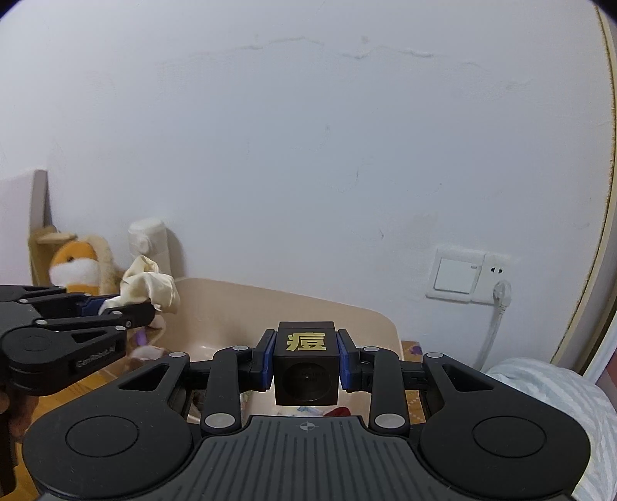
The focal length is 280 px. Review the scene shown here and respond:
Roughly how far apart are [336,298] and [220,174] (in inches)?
10.38

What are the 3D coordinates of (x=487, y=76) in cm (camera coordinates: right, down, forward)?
(26.8, -28.8, 29.2)

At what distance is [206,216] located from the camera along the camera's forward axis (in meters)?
0.428

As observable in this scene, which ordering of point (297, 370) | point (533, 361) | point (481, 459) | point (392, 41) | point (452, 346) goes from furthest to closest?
point (452, 346)
point (533, 361)
point (392, 41)
point (297, 370)
point (481, 459)

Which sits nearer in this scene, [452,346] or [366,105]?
[366,105]

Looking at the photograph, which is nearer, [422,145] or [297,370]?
[297,370]

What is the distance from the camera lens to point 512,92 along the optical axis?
0.293 metres

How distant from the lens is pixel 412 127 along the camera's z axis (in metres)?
0.345

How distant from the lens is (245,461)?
0.147ft

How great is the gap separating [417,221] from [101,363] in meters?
0.408

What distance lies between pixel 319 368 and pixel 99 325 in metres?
0.140

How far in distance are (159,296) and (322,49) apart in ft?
1.213

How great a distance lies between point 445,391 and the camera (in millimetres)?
66

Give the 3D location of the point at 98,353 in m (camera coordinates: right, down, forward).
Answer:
(-0.118, 0.047, 0.128)

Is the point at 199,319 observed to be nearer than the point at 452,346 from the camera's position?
Yes

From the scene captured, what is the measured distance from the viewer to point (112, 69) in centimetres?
33.1

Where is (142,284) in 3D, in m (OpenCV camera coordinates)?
(-0.129, 0.011, 0.202)

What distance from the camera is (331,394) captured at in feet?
0.378

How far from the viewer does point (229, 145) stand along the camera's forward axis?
0.382 metres

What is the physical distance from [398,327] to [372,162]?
27.3 centimetres

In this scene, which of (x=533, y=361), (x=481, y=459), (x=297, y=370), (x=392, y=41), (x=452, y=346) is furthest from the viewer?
(x=452, y=346)

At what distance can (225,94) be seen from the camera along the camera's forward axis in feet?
1.149

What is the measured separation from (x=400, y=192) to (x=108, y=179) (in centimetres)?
49.8
